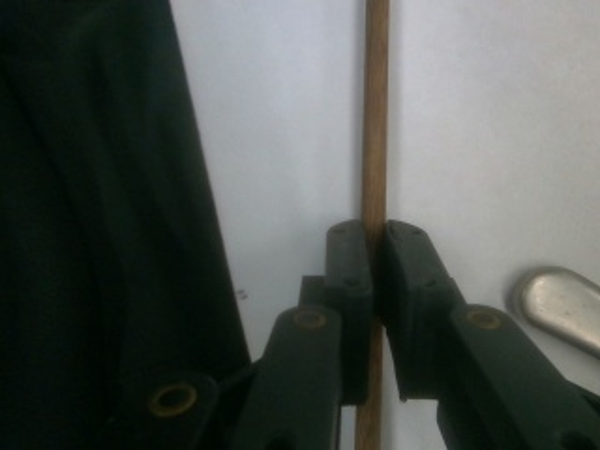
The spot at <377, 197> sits 11 cm from the camera.
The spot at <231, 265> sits 12 cm from the camera.
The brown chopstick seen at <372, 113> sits 11 cm from the camera.
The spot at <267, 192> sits 11 cm from the camera.
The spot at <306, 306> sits 7 cm from the camera.
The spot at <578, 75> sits 10 cm from the camera.
